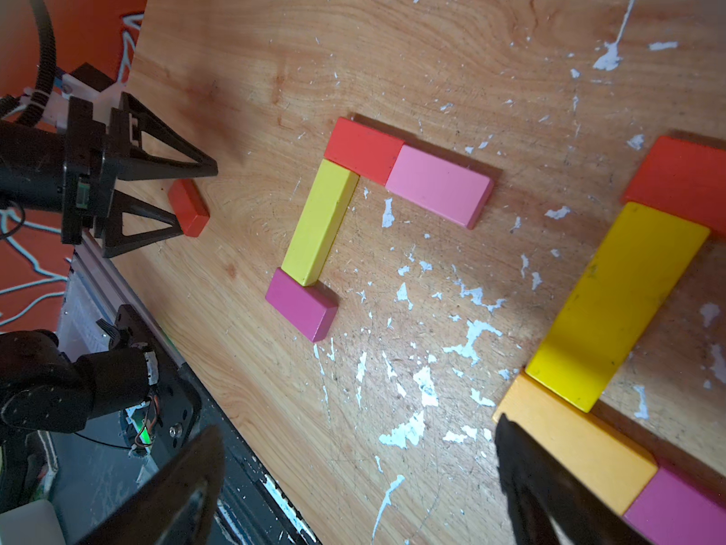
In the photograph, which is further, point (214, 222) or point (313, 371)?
point (214, 222)

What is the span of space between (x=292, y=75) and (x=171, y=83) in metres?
0.215

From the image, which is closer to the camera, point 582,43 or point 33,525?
point 582,43

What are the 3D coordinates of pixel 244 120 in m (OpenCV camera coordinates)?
(-0.119, -0.142, 0.302)

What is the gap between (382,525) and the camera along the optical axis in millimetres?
212

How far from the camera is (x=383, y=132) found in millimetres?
206

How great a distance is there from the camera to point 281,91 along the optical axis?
0.912 ft

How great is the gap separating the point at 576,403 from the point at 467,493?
0.084m

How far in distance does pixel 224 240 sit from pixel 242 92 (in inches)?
5.55

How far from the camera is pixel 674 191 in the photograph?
133 millimetres

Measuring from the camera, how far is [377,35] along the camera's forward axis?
22.8 centimetres

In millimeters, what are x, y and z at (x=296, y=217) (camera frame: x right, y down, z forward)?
(-57, -44, 263)

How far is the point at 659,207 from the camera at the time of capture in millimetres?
135

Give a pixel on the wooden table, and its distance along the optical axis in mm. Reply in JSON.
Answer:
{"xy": [404, 57], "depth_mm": 216}

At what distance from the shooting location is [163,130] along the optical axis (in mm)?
263

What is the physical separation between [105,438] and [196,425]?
214 mm

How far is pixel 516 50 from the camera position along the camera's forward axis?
0.589ft

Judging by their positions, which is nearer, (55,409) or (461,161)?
(461,161)
